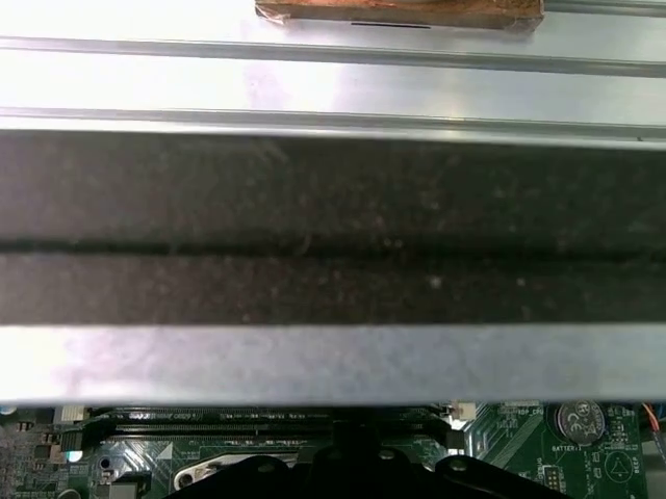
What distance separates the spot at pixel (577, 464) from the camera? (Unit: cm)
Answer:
17.1 cm.
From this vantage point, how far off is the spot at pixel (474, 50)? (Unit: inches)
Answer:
9.0 in.
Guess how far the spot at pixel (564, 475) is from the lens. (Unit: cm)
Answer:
17.0 cm.
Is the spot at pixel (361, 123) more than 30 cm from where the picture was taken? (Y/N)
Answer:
N.
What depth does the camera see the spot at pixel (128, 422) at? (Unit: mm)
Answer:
162 mm.
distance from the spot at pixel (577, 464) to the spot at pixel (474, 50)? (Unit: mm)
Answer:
212 mm.
